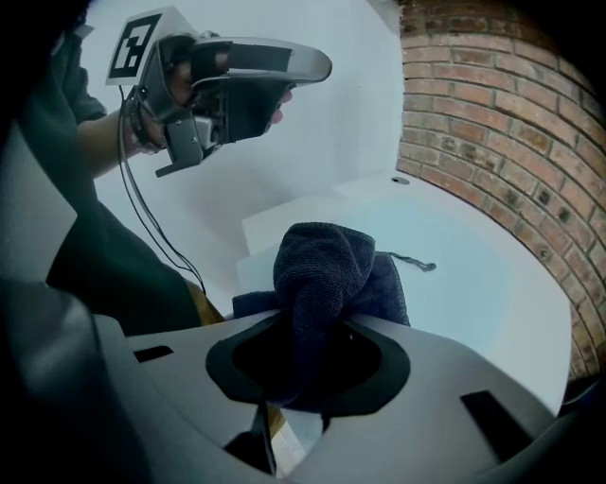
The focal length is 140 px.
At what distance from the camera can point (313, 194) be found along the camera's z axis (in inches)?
17.20

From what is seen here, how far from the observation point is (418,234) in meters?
0.26

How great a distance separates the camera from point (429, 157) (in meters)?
0.37

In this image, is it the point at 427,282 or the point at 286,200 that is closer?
the point at 427,282

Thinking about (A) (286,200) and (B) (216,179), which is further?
(A) (286,200)

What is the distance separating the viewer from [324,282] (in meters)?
0.08

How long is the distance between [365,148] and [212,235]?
569 millimetres

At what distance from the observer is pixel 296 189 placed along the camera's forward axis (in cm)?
41.9

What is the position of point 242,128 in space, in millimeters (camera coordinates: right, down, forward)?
(-66, -115, 121)

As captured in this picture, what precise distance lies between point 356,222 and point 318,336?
10.74 inches

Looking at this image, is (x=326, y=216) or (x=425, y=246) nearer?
(x=425, y=246)

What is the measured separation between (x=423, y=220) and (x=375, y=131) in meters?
0.34

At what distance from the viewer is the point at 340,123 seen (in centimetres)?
34.5

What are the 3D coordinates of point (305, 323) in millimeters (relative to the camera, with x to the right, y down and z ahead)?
(-1, 50, 77)

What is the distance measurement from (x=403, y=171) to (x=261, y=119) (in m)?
0.60

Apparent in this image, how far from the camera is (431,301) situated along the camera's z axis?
16.4cm

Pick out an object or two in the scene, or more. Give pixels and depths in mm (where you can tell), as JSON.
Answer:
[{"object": "brick wall", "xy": [492, 104]}, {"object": "dark blue cloth", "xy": [322, 269], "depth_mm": 84}, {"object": "sheet", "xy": [454, 254]}]

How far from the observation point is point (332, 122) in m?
0.34
